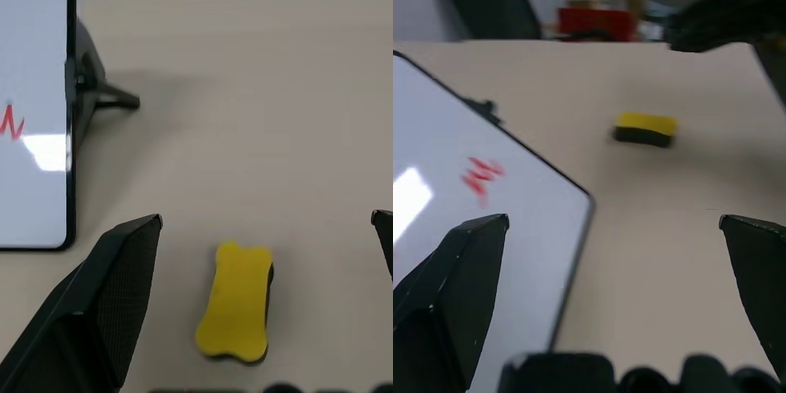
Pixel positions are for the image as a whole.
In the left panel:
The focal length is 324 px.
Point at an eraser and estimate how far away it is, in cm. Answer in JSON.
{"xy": [239, 302], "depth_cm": 18.4}
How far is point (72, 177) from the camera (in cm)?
22.9
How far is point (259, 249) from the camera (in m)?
0.20
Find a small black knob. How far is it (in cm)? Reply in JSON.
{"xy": [98, 87], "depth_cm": 24.4}
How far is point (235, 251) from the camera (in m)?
0.20
